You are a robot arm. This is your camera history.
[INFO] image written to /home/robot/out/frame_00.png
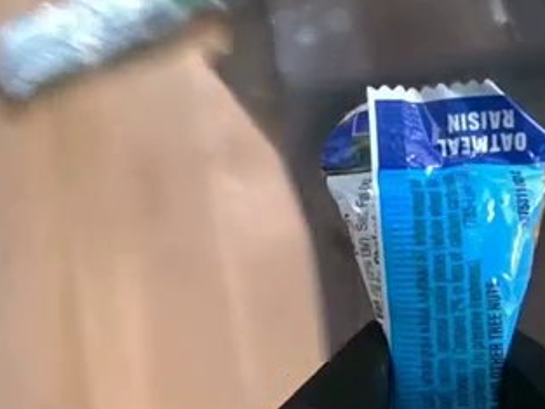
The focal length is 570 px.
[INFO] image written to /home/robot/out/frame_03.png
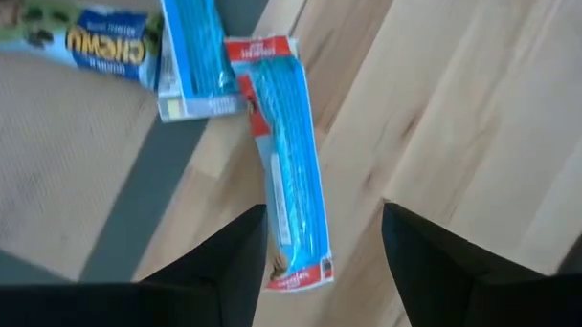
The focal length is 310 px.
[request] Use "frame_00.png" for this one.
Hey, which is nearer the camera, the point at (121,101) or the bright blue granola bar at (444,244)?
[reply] The closer one is the bright blue granola bar at (444,244).
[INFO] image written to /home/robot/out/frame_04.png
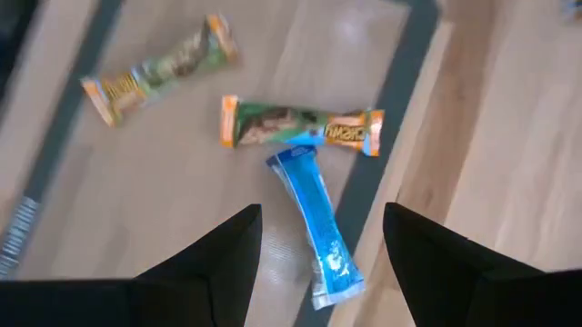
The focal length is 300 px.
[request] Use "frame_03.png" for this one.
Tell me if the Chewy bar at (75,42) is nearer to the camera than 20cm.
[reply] yes
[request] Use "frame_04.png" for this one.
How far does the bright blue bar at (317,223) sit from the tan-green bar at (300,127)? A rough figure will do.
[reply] Roughly 8cm in a straight line.
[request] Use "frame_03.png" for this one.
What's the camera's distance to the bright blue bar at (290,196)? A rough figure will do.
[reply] Close to 15cm.
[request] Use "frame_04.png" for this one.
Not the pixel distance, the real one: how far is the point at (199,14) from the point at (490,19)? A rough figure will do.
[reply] The distance is about 25cm.
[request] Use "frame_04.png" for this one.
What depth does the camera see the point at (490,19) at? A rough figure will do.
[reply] It's 25cm away.
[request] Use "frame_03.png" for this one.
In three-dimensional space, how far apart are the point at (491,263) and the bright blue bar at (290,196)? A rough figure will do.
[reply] 10cm or so.
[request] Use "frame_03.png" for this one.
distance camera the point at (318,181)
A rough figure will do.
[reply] It's 16cm away.
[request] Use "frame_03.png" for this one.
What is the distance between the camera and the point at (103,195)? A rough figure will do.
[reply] The camera is 17cm from the point at (103,195).
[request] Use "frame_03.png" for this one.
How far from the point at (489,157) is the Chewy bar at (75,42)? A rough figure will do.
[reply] 23cm or so.
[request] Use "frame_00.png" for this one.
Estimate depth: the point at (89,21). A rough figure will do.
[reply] Depth: 32cm.
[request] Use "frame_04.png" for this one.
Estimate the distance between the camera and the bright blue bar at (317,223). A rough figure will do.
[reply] 22cm or so.
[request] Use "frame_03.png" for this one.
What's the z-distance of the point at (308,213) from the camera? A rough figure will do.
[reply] 16cm, roughly.
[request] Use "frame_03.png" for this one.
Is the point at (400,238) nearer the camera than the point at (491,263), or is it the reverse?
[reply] Should be the point at (491,263).
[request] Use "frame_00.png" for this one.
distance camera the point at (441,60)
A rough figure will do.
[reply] Depth: 28cm.
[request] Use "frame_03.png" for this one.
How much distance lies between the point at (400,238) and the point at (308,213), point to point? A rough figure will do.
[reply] Best guess: 7cm.
